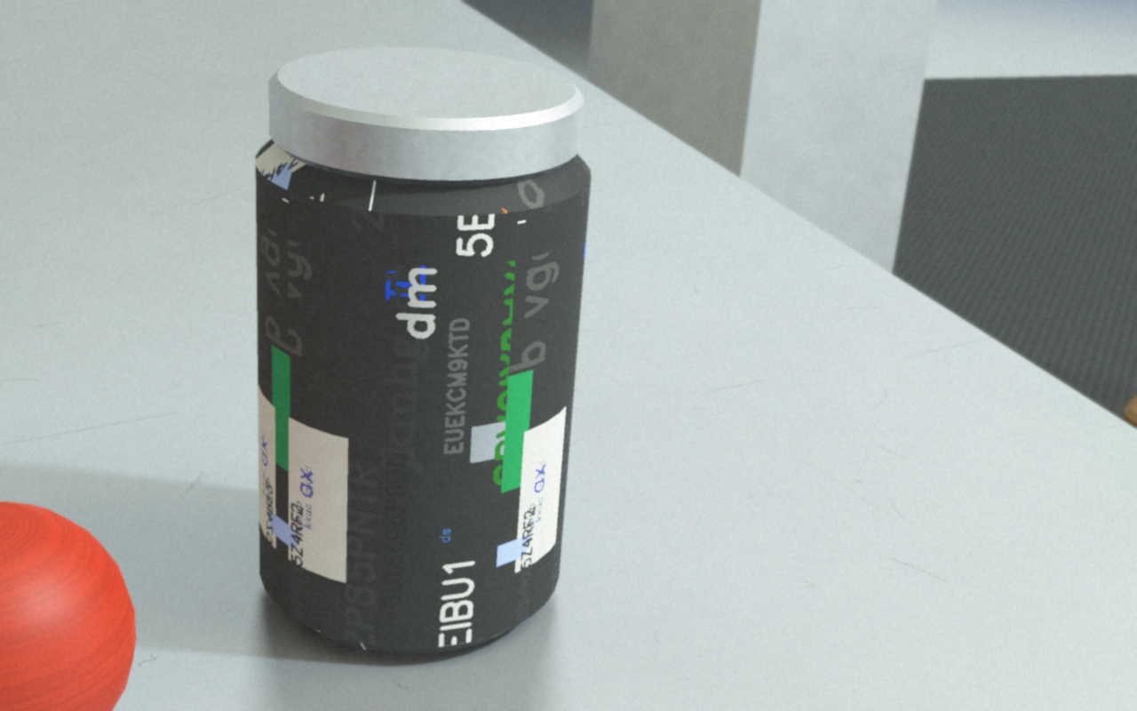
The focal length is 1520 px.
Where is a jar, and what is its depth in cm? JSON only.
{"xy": [417, 341], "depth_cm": 33.6}
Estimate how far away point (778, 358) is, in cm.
56.7
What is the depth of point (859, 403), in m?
0.535
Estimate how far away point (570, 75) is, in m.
0.973
